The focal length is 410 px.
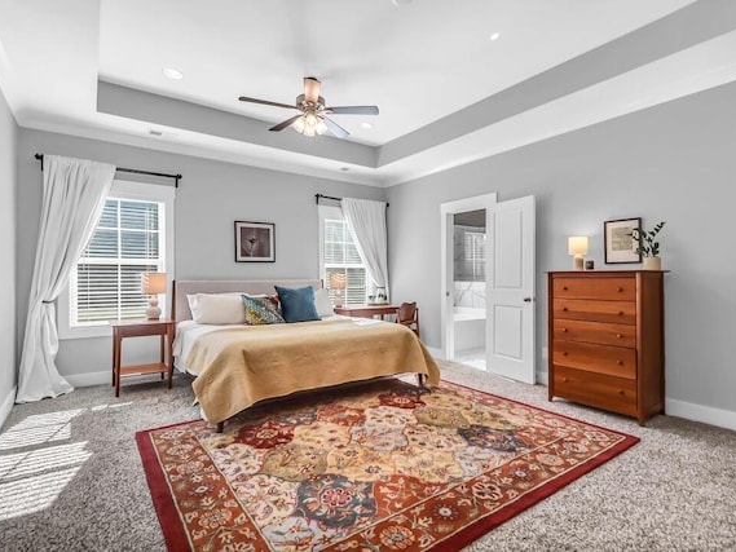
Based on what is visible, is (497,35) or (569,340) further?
(569,340)

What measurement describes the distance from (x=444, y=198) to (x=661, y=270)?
9.44ft

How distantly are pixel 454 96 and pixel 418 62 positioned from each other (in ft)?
2.52

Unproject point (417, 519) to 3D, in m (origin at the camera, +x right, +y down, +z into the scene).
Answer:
(0.23, 1.13, 1.90)

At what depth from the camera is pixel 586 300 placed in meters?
3.44

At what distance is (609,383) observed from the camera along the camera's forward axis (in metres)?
3.27

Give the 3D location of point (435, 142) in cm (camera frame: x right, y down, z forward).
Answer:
(78, -155, 474)

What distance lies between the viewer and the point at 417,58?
340 centimetres

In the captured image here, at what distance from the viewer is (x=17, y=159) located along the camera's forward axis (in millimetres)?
3981

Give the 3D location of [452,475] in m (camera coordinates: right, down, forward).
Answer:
(0.48, 1.13, 2.31)

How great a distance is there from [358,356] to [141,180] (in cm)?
314

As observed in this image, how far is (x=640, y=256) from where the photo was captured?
3412mm

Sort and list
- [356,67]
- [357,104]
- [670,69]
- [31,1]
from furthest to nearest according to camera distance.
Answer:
[357,104] → [356,67] → [670,69] → [31,1]

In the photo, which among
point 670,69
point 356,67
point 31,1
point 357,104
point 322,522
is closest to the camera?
point 322,522

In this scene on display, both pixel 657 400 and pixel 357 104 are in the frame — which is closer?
pixel 657 400

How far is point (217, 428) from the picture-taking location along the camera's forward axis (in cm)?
303

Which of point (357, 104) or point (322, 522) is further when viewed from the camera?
point (357, 104)

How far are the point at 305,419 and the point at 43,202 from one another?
332cm

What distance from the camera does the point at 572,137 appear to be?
13.3ft

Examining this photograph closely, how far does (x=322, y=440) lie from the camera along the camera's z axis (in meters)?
2.85

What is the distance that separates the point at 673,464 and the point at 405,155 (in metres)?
4.09

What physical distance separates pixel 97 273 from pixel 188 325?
110cm

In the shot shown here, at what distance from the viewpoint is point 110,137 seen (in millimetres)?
4440
